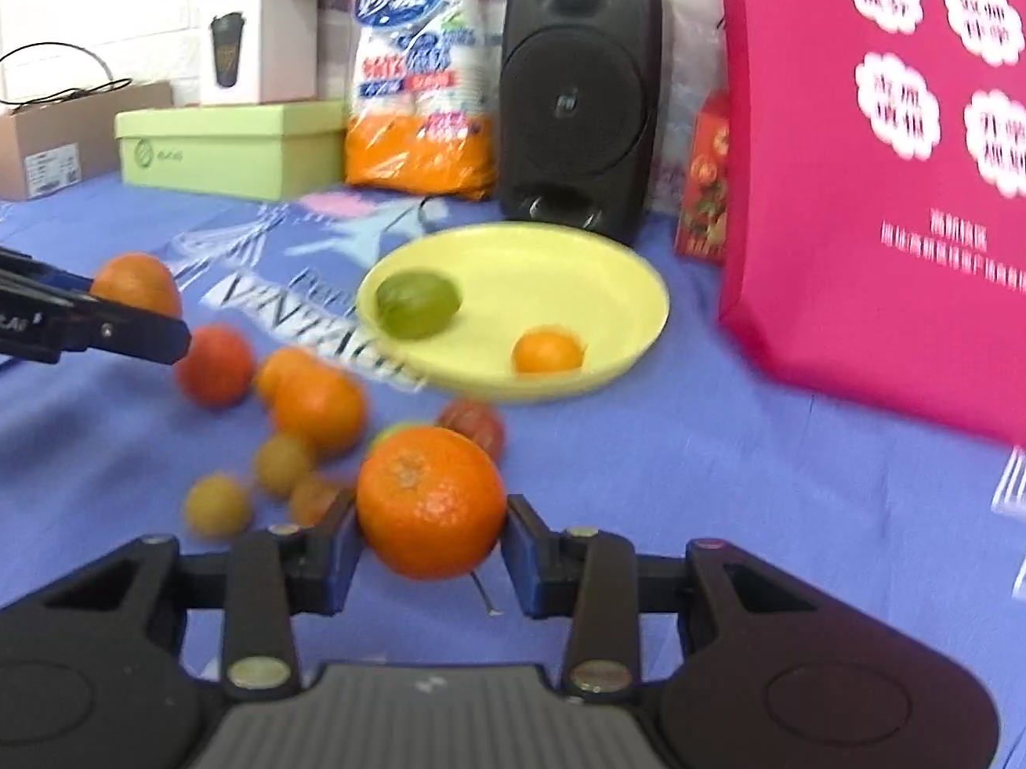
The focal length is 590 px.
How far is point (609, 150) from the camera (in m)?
0.395
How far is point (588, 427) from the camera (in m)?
0.265
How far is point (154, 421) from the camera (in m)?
0.266
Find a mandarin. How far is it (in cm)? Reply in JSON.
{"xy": [431, 502], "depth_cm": 12.0}
